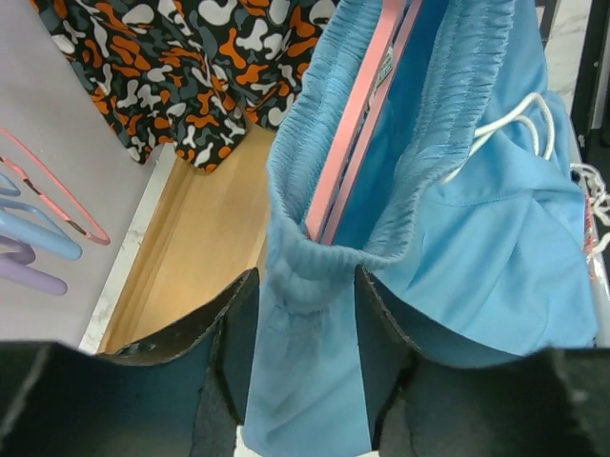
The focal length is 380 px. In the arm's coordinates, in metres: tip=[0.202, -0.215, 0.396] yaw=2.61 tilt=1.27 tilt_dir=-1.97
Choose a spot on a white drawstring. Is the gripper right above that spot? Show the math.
White drawstring: pixel (535, 97)
Where the gripper would land: (306, 276)
Gap right in the picture ≈ 0.141 m
Gap up in the picture ≈ 0.193 m
Picture right, in the arm's axes = (cos(yaw), sin(yaw)) = (cos(2.61), sin(2.61)) = (-0.862, 0.507)
Picture up, in the arm's axes = (-sin(yaw), cos(yaw)) = (-0.507, -0.862)
Move = gap right · picture right + gap up · picture up = 0.141 · (-0.862, 0.507) + 0.193 · (-0.507, -0.862) = (-0.219, -0.095) m
Goal = tip + move = (0.202, -0.215) + (-0.219, -0.095) = (-0.017, -0.310) m
Distance to move = √((-0.219)² + (-0.095)²) = 0.239 m
Lined up (within 0.02 m)? 0.239 ≥ 0.02, so no
